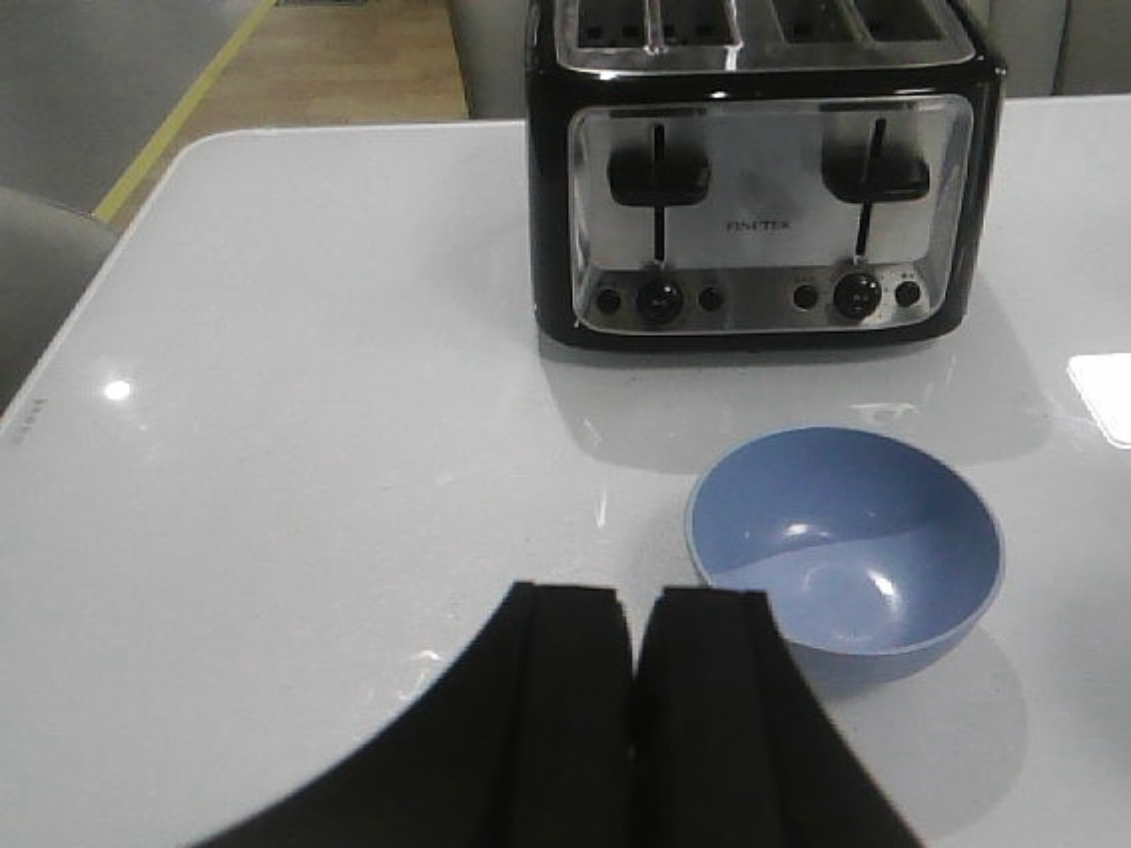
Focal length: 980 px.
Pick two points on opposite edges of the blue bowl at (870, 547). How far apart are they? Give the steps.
Actual size ≈ 13.3 cm
Edges: (708, 472), (983, 609)
Size in pixels = √((983 − 708)² + (609 − 472)²) = 307 px
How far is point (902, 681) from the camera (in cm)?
43.2
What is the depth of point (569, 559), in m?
0.488
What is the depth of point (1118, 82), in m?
1.337
